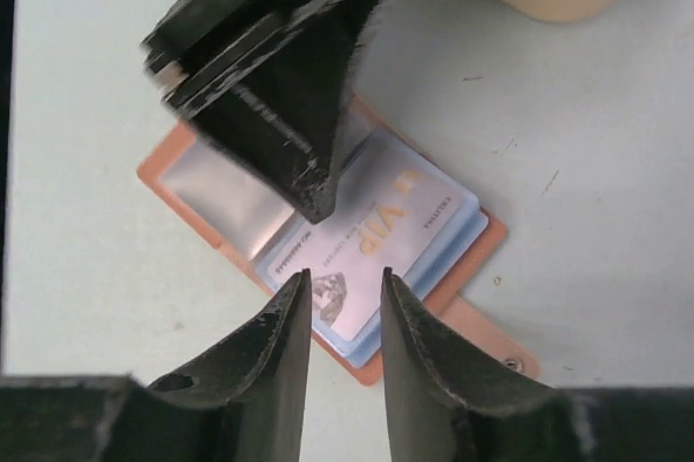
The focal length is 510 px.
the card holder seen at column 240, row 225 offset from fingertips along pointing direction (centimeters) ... 8
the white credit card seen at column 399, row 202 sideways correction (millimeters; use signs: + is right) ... 25
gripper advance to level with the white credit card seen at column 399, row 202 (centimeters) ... 8
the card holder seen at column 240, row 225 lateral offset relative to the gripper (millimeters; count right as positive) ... -52
